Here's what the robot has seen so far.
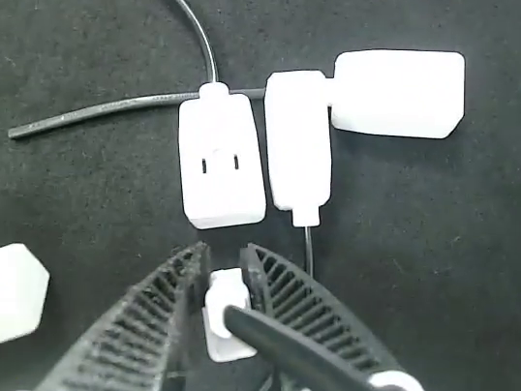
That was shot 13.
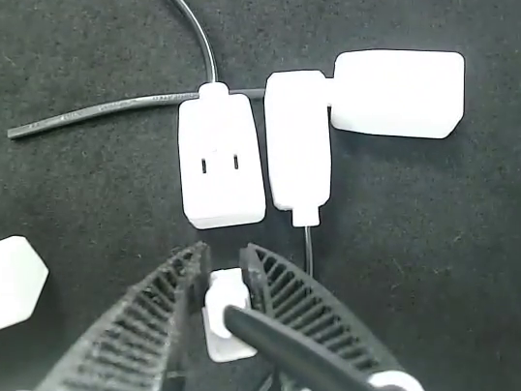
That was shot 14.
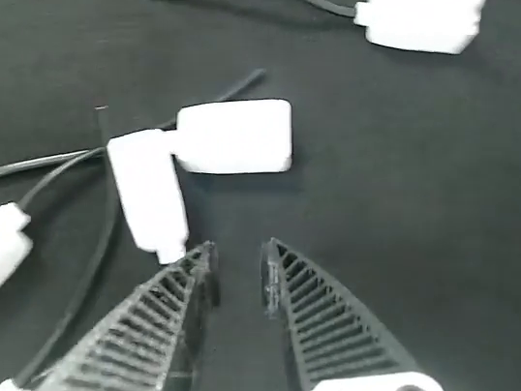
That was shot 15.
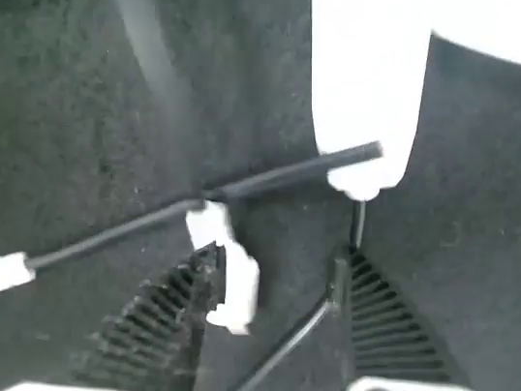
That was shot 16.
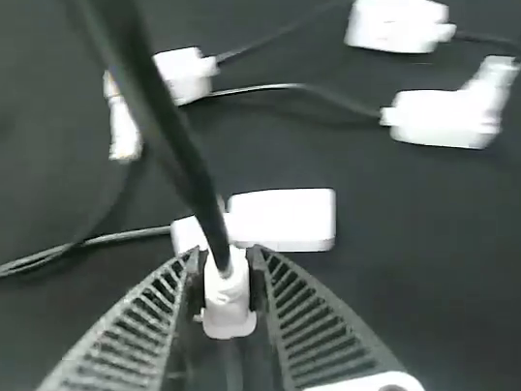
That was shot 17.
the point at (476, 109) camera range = 25.4 cm.
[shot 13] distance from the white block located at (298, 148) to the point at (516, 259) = 9.9 cm.
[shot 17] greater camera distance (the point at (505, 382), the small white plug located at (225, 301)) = The point at (505, 382).
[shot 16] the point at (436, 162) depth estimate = 13.6 cm.
